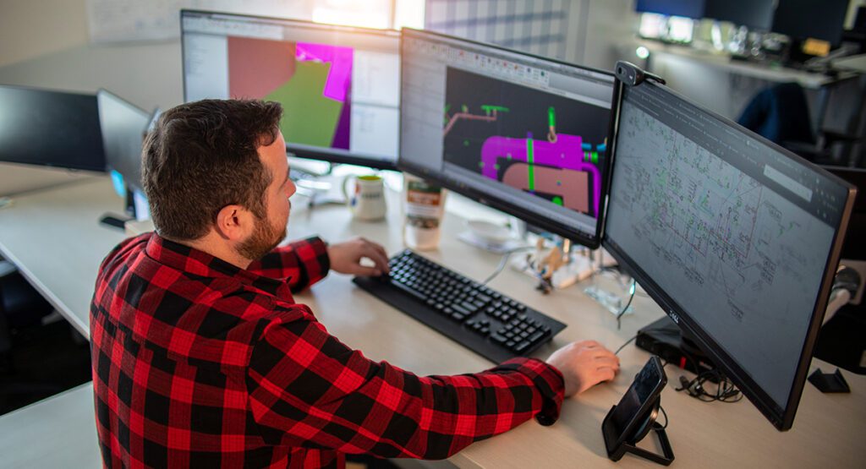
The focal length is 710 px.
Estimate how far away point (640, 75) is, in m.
1.266
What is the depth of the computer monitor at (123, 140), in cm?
197.8
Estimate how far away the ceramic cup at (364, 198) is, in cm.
196.4
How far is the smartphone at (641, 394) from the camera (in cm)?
109.2
